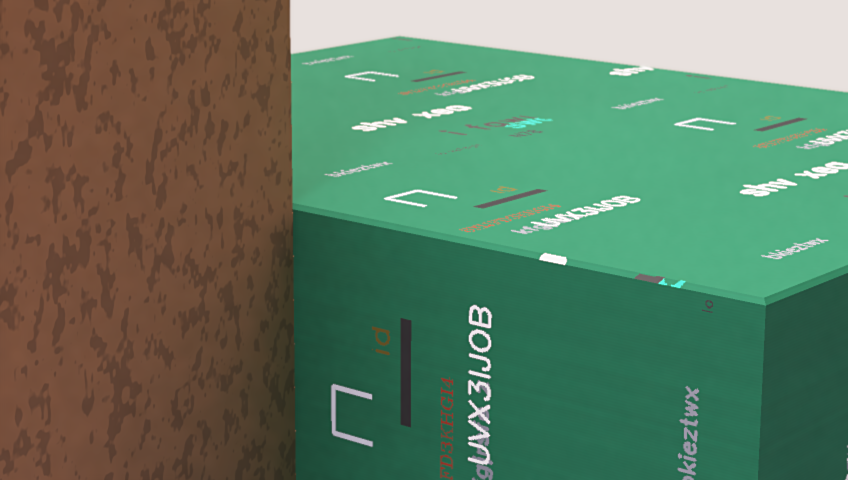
What's the range from the camera to the spot at 308,177? No need to be exact. Say it as you would aloud. -> three hundred fifty-five millimetres
Depth check: is the spot at 161,8 in front of the spot at 298,342 from the camera's point of view? -> yes
distance from the spot at 161,8 to the spot at 574,459? No need to be exact. Say it as you would aloud. -> ninety-one millimetres
Estimate the camera's range to the spot at 609,316. No need to be exact. Say it as you would aloud. -> two hundred ninety-seven millimetres
Give me the depth of the spot at 574,459. No need to be exact. Say it as you would aloud. -> three hundred six millimetres
How far is the spot at 308,177 located from the spot at 698,315? No need to be exact. Say it as you would aloud. -> ninety-two millimetres
From this vantage point, how far off is the spot at 698,315? No need to be exact. Say it as you would aloud. -> two hundred eighty-seven millimetres
Using depth, how far is the spot at 609,316 from the spot at 298,342? No need to be exact. Say it as you would aloud. -> sixty-four millimetres
